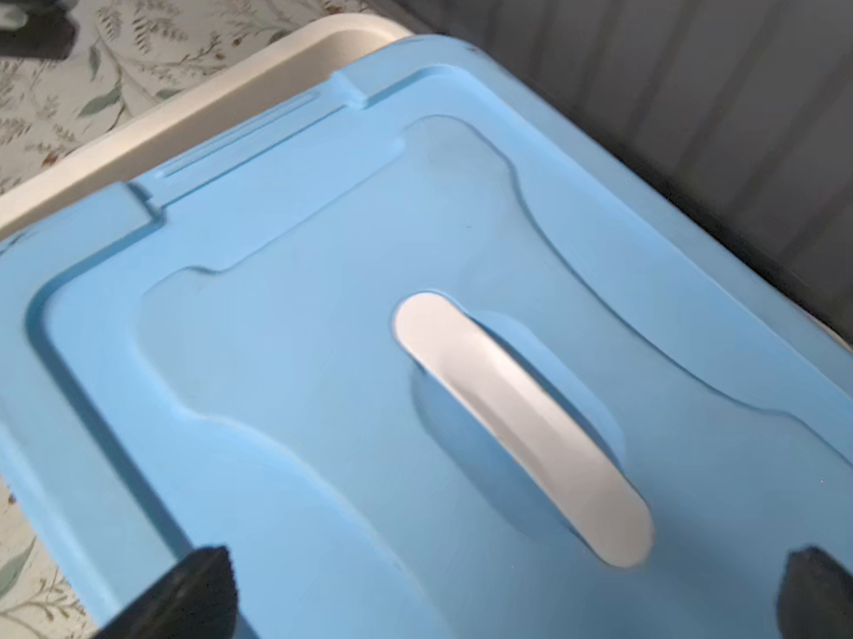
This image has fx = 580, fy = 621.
### Tell me how far into the scene the lid sits, measured from the camera. Spell it out.
Twenty-one centimetres.

### How far left or right should I steer the arm to line up with the lid? Spell it out.
Left: four centimetres.

